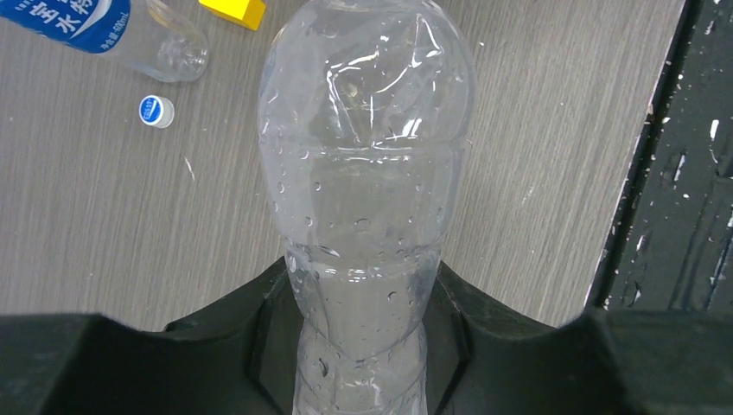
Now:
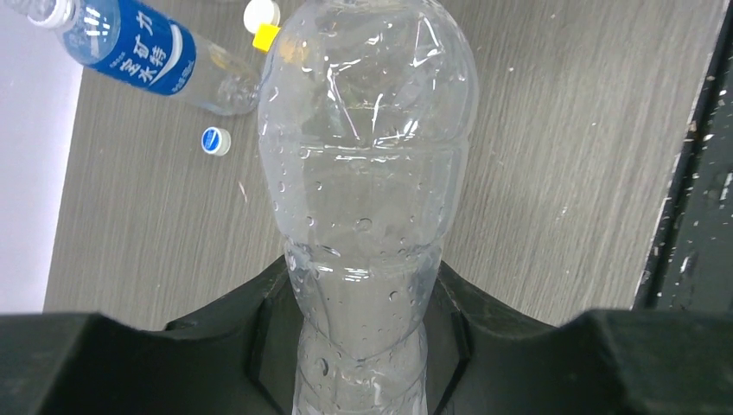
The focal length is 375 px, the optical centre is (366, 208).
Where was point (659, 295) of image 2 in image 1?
[616, 272]
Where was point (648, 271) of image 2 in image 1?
[606, 249]
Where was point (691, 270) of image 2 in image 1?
[645, 248]
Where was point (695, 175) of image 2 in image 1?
[652, 157]
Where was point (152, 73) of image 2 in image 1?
[74, 24]
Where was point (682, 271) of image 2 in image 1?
[637, 249]
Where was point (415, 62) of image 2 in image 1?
moved
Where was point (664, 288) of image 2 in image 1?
[621, 265]
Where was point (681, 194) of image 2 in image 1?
[638, 175]
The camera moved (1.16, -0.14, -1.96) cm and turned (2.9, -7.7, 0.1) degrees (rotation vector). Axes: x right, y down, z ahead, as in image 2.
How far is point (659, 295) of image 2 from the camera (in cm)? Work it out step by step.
In image 1: (616, 272)
Lens distortion: small
Corrected for the turn = (616, 272) rotated by (-2.9, 7.7, -0.1) degrees = (700, 299)
Shift in x = 700 - 659 = 41 px
Pixels from centre = 700 - 366 = 334 px
Depth = (focal length * move right - pixels from centre * move ahead) / shift = (375 * 1.16 - 334 * (-1.96)) / 41 = (435 - (-654.64)) / 41 = 1089.64 / 41 = 26.6 cm
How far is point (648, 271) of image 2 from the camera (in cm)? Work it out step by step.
In image 1: (606, 249)
Lens distortion: small
Corrected for the turn = (606, 249) rotated by (-2.9, 7.7, -0.1) degrees = (687, 273)
Shift in x = 687 - 648 = 39 px
Pixels from centre = 687 - 366 = 321 px
Depth = (focal length * move right - pixels from centre * move ahead) / shift = (375 * 1.16 - 321 * (-1.96)) / 39 = (435 - (-629.16)) / 39 = 1064.16 / 39 = 27.3 cm
